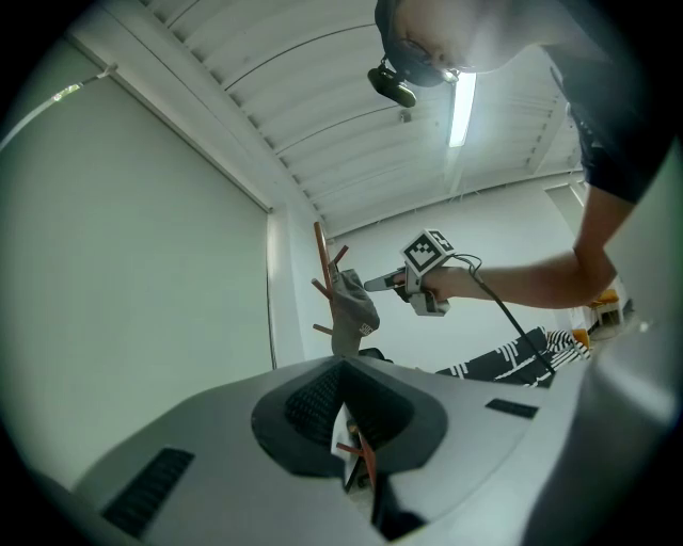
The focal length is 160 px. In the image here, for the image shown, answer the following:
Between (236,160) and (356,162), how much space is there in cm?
126.3

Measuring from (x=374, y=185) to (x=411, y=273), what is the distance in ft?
6.881

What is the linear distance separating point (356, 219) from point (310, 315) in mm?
1723

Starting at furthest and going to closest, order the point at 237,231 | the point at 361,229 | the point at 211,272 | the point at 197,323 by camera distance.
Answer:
the point at 361,229 > the point at 237,231 > the point at 211,272 > the point at 197,323

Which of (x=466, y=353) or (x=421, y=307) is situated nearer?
(x=421, y=307)

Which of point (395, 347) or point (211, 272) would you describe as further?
point (395, 347)

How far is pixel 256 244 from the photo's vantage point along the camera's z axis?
1.299 m

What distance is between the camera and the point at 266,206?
151.4 cm

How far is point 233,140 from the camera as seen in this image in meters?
0.918

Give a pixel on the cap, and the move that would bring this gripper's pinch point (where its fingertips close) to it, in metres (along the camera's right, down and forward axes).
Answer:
[355,304], offset (0.029, 0.029, 0.307)

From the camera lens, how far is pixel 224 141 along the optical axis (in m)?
0.878

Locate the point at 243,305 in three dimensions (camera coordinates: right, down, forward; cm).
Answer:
(-66.2, 21.8, 98.2)

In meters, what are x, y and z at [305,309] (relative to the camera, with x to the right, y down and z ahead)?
(-0.287, 0.291, 1.249)

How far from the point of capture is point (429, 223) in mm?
2200

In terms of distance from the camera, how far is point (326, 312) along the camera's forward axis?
5.392ft

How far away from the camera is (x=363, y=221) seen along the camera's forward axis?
2.391 meters

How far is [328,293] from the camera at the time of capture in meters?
0.502

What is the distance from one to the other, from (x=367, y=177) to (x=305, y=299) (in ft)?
5.471
